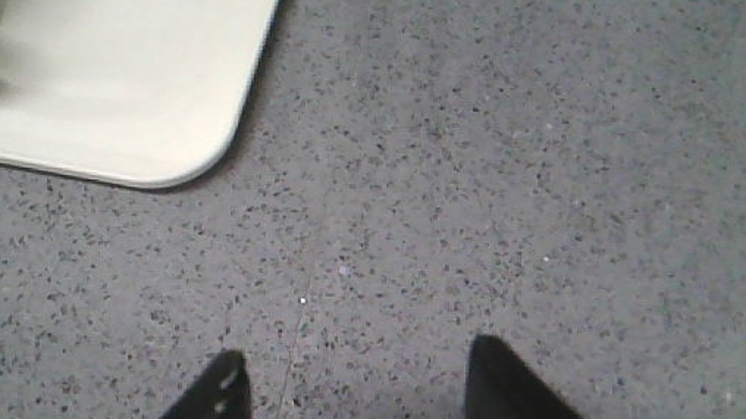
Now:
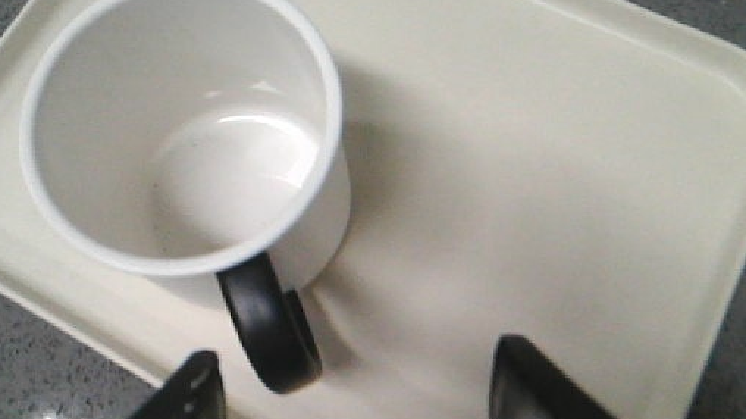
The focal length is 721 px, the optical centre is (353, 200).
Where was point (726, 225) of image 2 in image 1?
out of view
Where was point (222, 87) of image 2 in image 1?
out of view
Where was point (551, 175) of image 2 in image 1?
out of view
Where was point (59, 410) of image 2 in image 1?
out of view
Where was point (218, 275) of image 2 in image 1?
out of view
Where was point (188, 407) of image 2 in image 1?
on the gripper
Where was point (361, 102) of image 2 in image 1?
out of view
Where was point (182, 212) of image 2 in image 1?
out of view
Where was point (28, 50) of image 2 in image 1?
out of view
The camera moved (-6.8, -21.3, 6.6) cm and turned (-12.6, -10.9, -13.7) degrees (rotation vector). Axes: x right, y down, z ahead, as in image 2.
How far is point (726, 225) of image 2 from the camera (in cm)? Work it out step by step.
Same point in image 1: out of view, so can't triangulate
Estimated depth ≈ 27.5 cm
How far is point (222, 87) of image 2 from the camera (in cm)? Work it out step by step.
Same point in image 1: out of view, so can't triangulate
Estimated depth ≈ 28.0 cm
